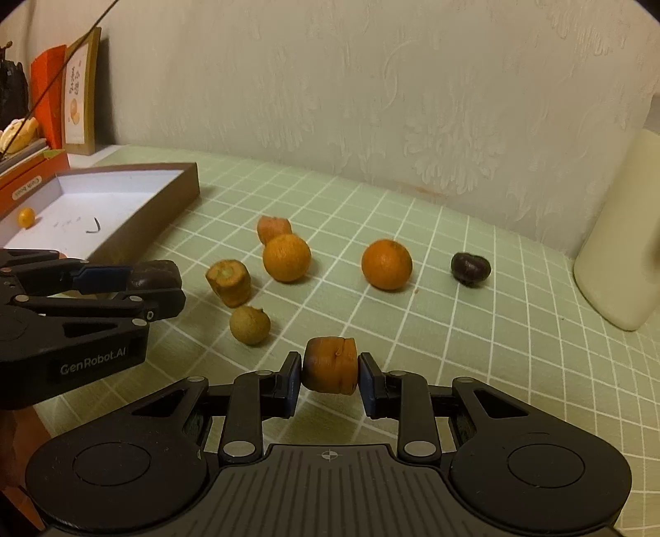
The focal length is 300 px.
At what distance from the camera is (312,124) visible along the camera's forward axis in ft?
1.380

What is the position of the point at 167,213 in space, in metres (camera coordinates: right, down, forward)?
(-0.183, -0.081, 0.304)

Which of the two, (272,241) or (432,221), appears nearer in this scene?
(272,241)

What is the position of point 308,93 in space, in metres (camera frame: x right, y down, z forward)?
(-0.033, -0.281, 0.391)

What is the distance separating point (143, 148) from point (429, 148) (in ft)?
1.807

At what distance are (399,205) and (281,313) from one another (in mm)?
223

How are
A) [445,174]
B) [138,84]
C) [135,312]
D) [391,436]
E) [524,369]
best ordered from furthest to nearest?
1. [138,84]
2. [445,174]
3. [524,369]
4. [391,436]
5. [135,312]

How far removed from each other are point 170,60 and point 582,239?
77.1cm

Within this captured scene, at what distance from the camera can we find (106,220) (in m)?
0.316

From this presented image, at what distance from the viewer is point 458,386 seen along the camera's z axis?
0.283 feet

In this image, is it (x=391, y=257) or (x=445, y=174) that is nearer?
(x=391, y=257)

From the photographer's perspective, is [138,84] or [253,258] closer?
[253,258]

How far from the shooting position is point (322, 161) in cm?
45.3

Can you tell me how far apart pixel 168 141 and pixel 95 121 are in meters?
0.369

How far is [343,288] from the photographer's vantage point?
26.0 centimetres

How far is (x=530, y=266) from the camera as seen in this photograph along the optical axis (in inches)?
12.19

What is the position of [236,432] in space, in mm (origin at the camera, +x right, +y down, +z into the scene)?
(-22, 34, 63)

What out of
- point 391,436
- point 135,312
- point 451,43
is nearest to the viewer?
point 135,312

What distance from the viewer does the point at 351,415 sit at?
177 mm

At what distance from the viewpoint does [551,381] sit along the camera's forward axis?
0.197 metres

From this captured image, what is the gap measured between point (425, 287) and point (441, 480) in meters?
0.232

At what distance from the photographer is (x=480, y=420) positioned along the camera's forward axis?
2.57 inches
